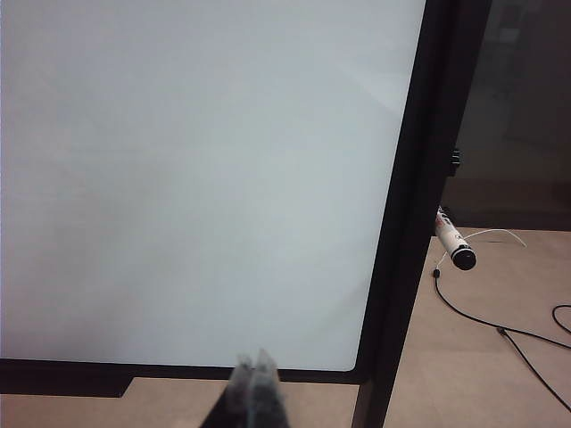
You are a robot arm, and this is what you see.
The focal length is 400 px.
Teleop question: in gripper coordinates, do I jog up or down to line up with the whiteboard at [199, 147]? down
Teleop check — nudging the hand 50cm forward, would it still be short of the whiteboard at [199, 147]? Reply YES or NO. NO
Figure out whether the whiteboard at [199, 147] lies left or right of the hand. left
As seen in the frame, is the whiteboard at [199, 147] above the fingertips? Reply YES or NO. YES
